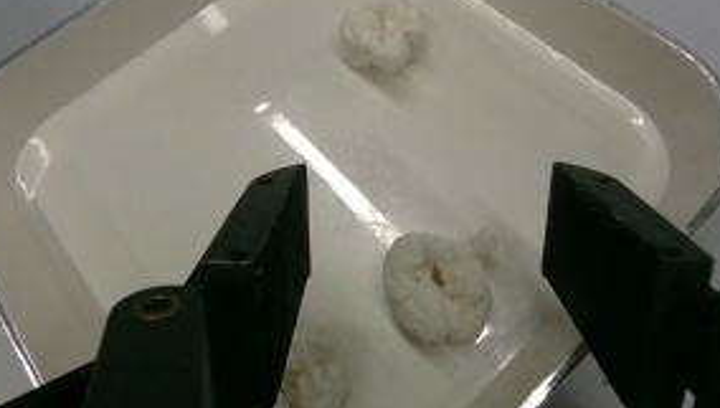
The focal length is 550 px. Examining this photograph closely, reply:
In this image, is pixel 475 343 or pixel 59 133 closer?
pixel 475 343

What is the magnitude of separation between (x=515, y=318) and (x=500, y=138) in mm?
45

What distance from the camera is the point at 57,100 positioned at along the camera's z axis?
15.8 centimetres

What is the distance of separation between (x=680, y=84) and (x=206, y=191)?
0.12 metres

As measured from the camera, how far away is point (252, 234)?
0.245 ft

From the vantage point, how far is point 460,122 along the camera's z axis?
140mm

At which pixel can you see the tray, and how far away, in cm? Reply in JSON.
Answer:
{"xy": [657, 120], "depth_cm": 13.0}

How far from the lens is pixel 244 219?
0.260 feet

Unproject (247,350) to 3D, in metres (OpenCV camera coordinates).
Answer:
(-0.014, 0.018, 0.070)

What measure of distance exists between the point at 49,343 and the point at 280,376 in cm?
7.1

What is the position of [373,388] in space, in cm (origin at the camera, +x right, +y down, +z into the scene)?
(0.3, 3.8, 11.6)

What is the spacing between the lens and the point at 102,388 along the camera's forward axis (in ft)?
0.18

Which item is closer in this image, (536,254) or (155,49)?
(536,254)

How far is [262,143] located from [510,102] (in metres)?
0.07

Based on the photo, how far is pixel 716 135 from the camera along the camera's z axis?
11.4 cm

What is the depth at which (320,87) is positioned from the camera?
0.496ft

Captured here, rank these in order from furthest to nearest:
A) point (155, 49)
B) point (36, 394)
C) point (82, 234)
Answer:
point (155, 49)
point (82, 234)
point (36, 394)

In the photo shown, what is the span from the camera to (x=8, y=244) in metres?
0.14
